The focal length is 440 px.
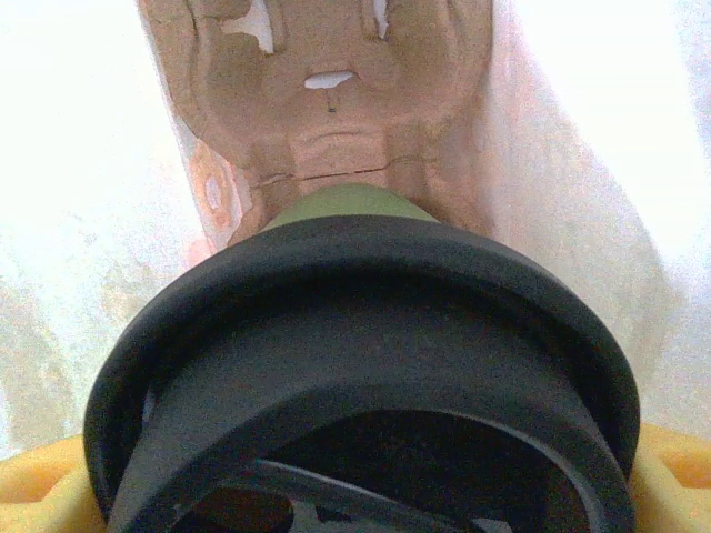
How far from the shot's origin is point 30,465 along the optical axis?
2.77 inches

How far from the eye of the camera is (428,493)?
7.3 cm

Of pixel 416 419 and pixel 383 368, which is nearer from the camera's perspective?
pixel 383 368

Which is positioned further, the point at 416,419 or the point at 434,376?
the point at 416,419

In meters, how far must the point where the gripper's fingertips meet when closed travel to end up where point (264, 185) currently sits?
0.106

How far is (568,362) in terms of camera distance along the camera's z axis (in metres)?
0.070

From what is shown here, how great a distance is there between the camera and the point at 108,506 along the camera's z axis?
0.066m

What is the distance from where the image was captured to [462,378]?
50 millimetres

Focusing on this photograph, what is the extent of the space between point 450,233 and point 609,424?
0.147ft

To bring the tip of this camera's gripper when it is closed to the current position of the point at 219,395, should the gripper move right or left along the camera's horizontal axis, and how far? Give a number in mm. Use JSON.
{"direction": "left", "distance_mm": 18}

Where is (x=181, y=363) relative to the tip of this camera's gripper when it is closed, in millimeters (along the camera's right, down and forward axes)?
(-28, -21, -28)

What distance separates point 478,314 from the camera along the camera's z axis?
62 mm

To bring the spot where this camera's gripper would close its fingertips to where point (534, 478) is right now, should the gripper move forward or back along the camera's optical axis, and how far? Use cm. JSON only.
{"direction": "back", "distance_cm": 2.1}

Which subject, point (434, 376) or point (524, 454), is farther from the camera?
point (524, 454)

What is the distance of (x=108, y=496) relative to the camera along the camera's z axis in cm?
6.6

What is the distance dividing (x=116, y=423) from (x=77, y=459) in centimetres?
1.2

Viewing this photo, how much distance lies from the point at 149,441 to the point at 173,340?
1.4cm

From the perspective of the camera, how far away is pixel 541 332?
67 millimetres

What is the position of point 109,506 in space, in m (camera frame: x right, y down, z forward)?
(-0.038, 0.037, 0.066)

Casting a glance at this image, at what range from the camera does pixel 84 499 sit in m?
0.062

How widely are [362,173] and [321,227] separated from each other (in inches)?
4.32

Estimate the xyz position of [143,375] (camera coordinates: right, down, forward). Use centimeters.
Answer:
(-3.3, 1.7, 6.6)

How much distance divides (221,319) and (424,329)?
30 mm

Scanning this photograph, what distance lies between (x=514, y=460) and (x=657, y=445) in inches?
0.96

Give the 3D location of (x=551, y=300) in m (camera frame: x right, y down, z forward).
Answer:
(0.027, 0.005, 0.061)
